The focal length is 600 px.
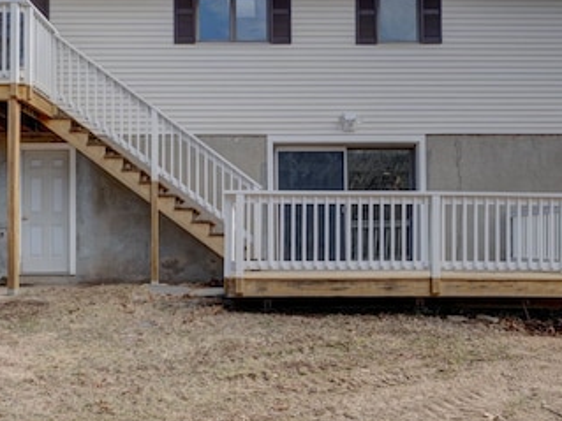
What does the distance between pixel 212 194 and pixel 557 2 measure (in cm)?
643

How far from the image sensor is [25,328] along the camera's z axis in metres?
6.36

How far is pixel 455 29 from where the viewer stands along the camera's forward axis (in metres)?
9.77

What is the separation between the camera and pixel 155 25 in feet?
31.4

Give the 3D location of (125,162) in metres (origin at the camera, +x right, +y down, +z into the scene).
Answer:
(-2.21, -0.68, 8.55)

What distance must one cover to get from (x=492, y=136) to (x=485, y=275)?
3752mm

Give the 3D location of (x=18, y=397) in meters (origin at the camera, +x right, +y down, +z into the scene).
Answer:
(-1.85, 1.31, 4.26)

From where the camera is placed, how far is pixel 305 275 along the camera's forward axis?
6.71 meters

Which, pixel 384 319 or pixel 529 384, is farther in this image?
pixel 384 319

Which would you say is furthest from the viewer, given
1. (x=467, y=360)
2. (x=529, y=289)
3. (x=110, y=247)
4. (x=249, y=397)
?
(x=110, y=247)

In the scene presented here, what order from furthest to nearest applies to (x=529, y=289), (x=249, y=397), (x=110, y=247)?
1. (x=110, y=247)
2. (x=529, y=289)
3. (x=249, y=397)

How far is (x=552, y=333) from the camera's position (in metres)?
6.49

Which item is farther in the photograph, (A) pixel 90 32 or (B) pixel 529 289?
(A) pixel 90 32

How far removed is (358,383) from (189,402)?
1.32m

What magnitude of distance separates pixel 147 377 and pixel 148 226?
193 inches

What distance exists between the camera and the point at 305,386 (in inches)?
181

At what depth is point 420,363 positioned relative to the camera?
17.0ft

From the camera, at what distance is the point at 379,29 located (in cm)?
975

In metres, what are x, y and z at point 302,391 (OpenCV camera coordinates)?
(0.15, 1.33, 4.47)

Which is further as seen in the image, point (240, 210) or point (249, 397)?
point (240, 210)

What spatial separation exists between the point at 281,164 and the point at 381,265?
11.0ft

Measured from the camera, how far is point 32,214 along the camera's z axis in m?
9.43

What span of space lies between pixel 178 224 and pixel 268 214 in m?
2.15
